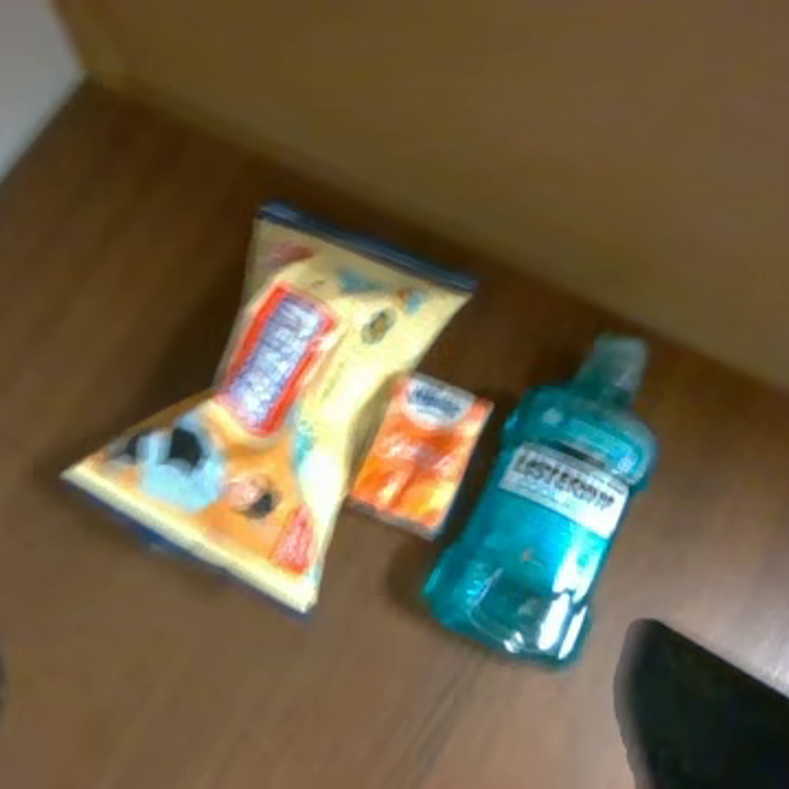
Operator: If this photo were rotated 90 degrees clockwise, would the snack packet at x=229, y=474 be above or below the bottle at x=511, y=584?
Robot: Above.
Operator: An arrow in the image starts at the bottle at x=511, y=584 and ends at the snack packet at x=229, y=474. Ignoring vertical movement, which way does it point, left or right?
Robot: Left.
